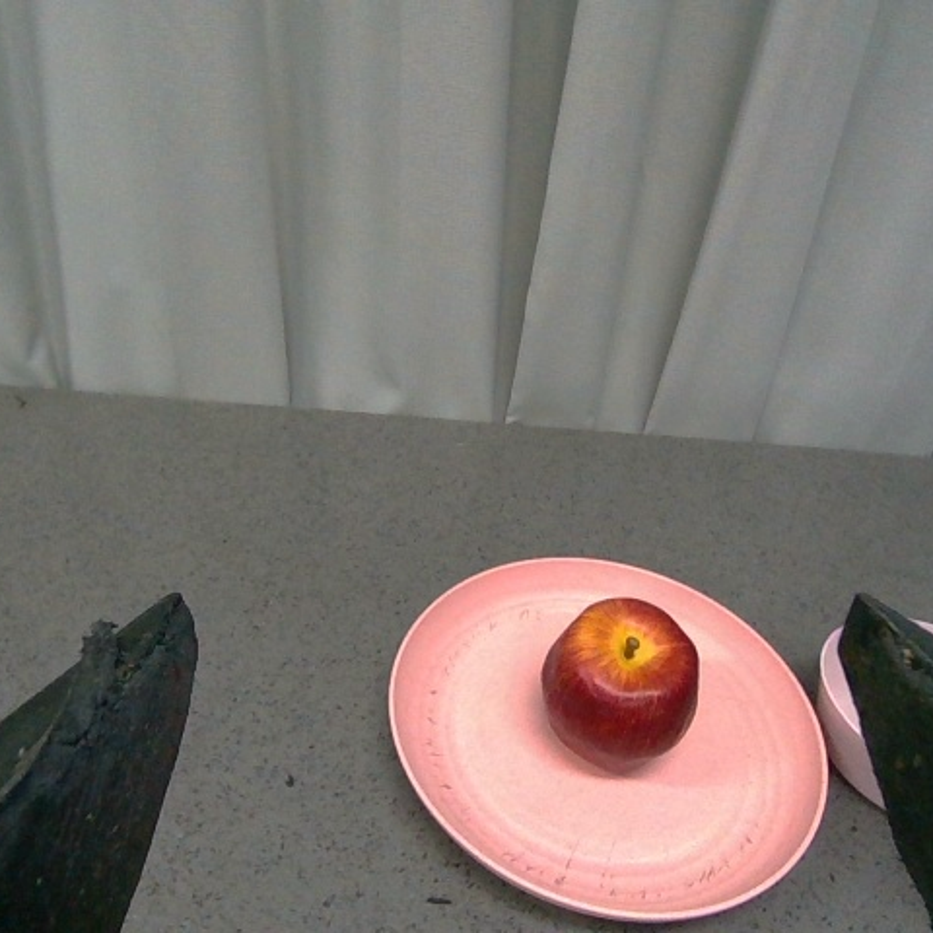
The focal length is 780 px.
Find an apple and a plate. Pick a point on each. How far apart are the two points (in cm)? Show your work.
Apple: at (622, 665), depth ≈ 37.5 cm
Plate: at (683, 836), depth ≈ 37.7 cm
Offset across the image ≈ 9.0 cm
Depth offset = 37.7 − 37.5 = 0.2 cm
Straight-line distance = √(offset across the image² + depth offset²) = √(9.0² + 0.2²) = 9.0 cm
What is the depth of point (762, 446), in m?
0.712
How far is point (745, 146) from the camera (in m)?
0.558
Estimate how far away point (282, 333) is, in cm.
68.7
